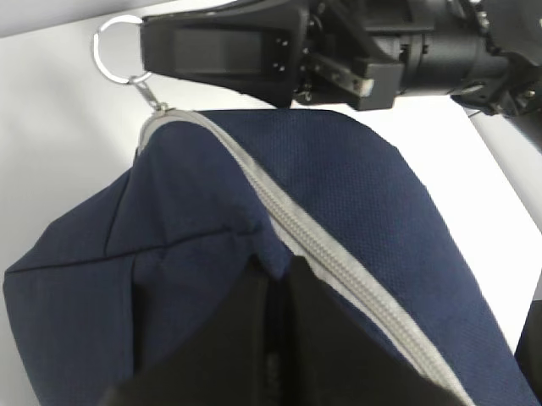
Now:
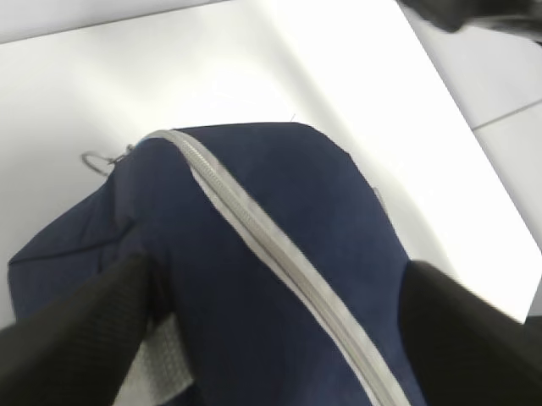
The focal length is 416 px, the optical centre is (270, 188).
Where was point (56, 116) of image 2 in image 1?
[10, 129]
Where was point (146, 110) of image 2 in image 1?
[110, 115]
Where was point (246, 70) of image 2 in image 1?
hidden
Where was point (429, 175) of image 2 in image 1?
[418, 161]
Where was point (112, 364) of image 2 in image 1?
on the gripper
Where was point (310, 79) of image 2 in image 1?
hidden
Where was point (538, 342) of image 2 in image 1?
on the gripper
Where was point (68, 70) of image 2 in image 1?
[20, 78]
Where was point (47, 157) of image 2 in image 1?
[2, 175]
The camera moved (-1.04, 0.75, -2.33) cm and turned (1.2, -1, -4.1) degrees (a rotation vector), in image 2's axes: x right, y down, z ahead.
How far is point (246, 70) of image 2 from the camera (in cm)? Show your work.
In image 1: hidden, so can't triangulate
Depth ≈ 44.2 cm
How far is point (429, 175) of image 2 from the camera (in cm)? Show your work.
In image 1: (418, 161)
Lens distortion: small
Corrected for the turn = (418, 161) rotated by (-1.2, 1, 4.1) degrees = (427, 181)
Disparity in y = 181 − 175 = 6 px, too small to triangulate
Depth ≈ 55.3 cm
